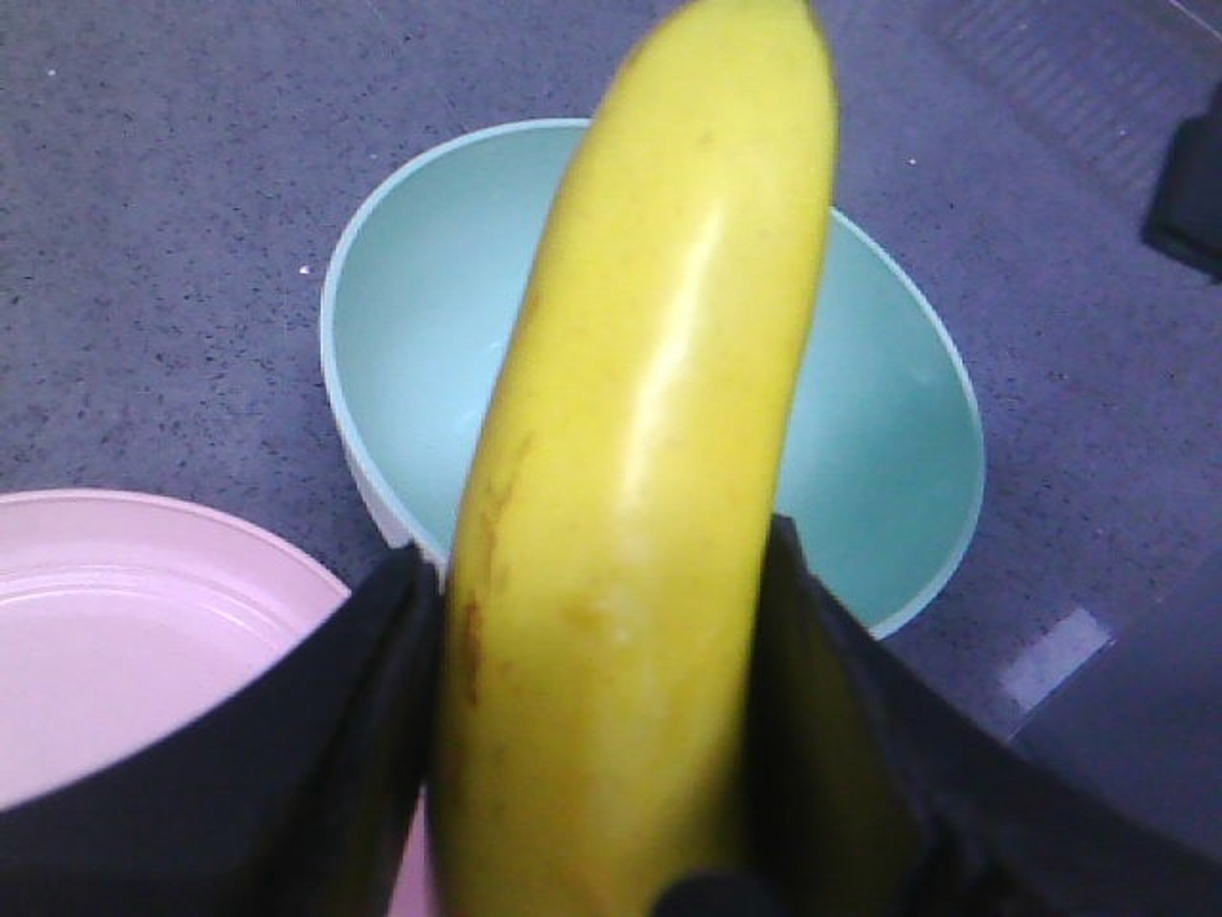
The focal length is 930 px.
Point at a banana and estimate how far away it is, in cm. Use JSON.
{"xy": [617, 507], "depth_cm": 9.9}
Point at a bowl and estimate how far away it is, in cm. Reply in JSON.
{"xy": [881, 491], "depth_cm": 30.4}
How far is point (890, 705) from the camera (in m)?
0.087
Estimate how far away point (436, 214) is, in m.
0.298
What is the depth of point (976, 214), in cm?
52.1
